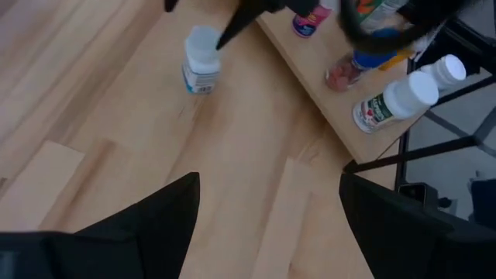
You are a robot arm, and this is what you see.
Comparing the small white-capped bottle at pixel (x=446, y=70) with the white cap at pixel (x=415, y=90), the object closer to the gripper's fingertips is the white cap.
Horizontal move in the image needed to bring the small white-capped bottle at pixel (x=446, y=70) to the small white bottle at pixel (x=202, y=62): left.
